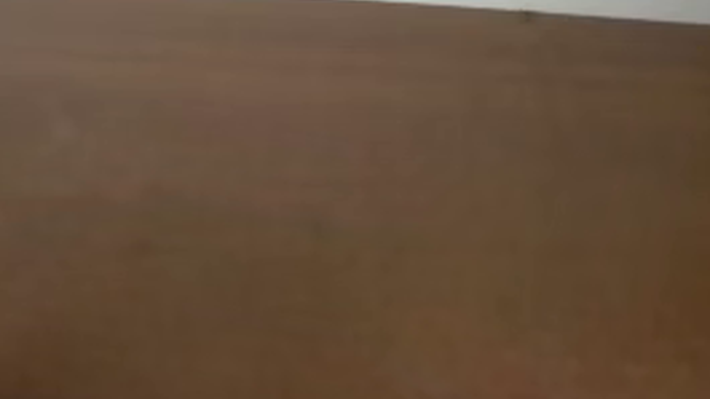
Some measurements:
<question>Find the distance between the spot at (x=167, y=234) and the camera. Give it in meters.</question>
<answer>Approximately 0.395 meters</answer>
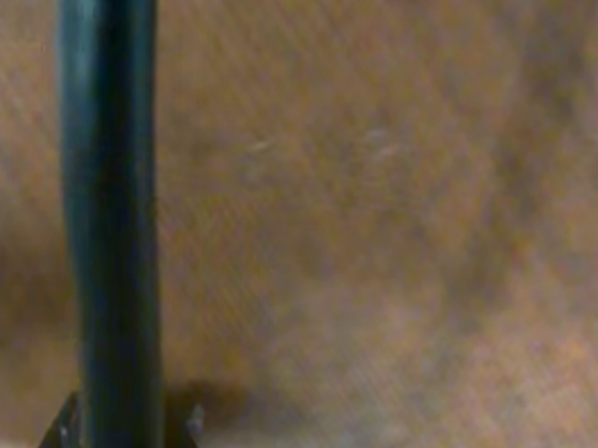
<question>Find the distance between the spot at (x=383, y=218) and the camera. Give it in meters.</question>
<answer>Approximately 0.105 meters</answer>
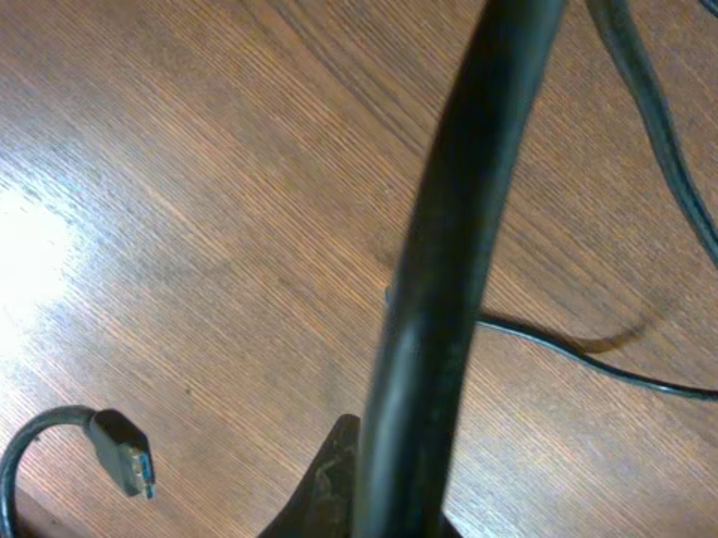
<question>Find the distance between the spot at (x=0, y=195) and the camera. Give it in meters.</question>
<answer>Approximately 0.266 meters</answer>
